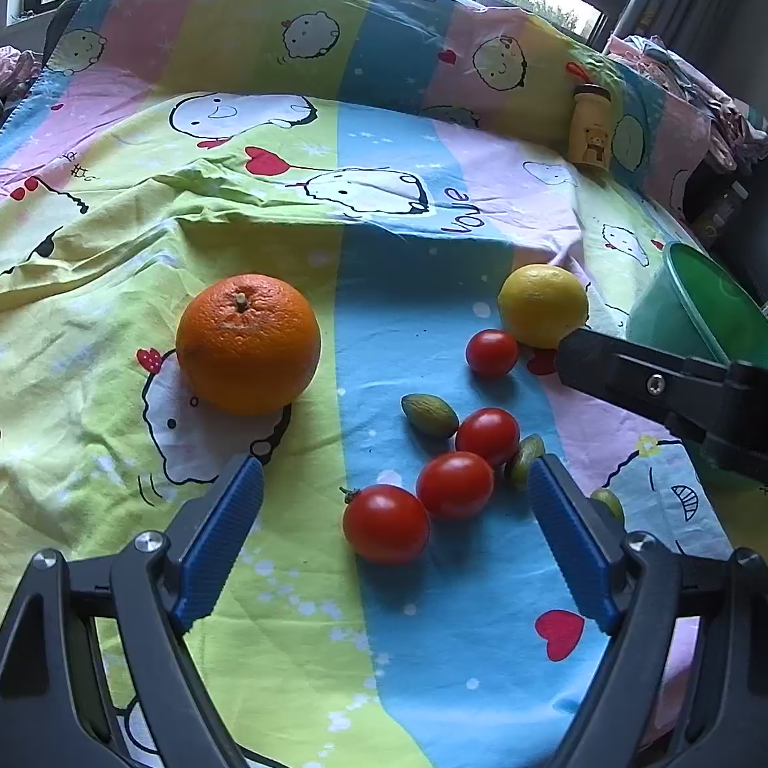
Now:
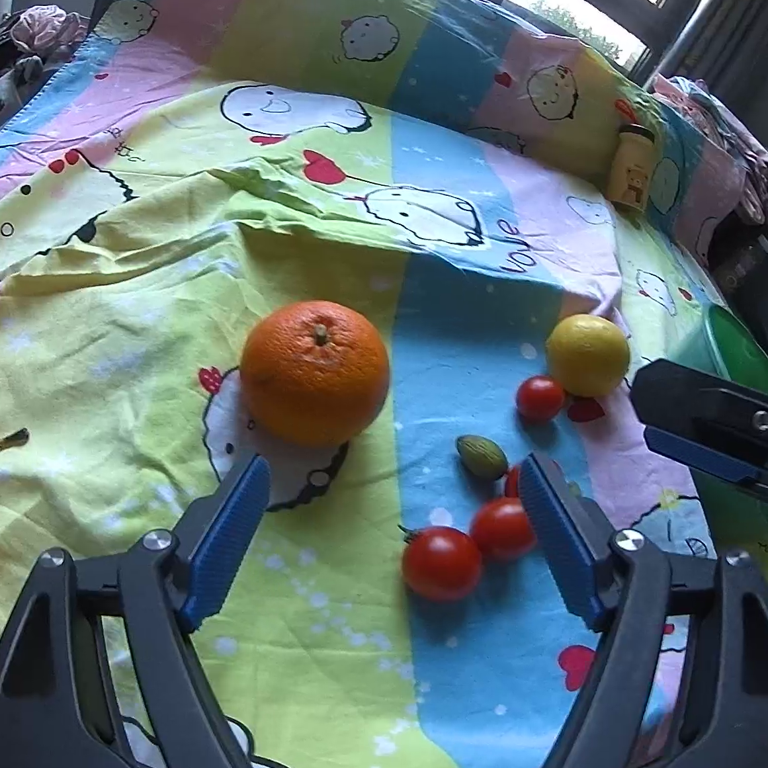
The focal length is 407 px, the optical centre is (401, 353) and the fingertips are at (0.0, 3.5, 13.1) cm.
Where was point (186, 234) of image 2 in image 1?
[133, 236]
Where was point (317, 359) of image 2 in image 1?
[237, 325]
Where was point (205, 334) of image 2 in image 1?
[145, 320]
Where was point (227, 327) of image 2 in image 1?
[167, 312]
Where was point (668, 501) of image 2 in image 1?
[647, 448]
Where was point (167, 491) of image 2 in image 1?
[106, 462]
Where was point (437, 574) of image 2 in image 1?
[380, 534]
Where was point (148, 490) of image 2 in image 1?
[91, 462]
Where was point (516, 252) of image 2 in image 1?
[463, 216]
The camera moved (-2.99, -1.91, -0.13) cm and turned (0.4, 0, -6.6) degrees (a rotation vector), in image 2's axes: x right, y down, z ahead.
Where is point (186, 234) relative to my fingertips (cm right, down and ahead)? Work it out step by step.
In image 1: (133, 236)
Lens distortion: too large to triangulate
Depth by eye ≈ 21.0 cm
Right of the camera ≈ -12.7 cm
Down from the camera ≈ -7.0 cm
From the fingertips = (right, down, depth) - fingertips = (-12.7, -7.0, 21.0) - (0.0, 3.5, 13.1) = (-12.7, -10.5, 7.9) cm
Between the fingers? no
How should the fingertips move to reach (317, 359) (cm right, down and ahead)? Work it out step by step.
In image 1: (237, 325)
Lens distortion: too large to triangulate
Depth by eye ≈ 14.9 cm
Right of the camera = (x - centre x) * depth / focal length = (317 - 401) * 14.9 / 407 = -3.1 cm
Down from the camera = (y - centre y) * depth / focal length = (359 - 353) * 14.9 / 407 = 0.2 cm
From the fingertips = (right, down, depth) - fingertips = (-3.1, 0.2, 14.9) - (0.0, 3.5, 13.1) = (-3.1, -3.3, 1.8) cm
Between the fingers? no
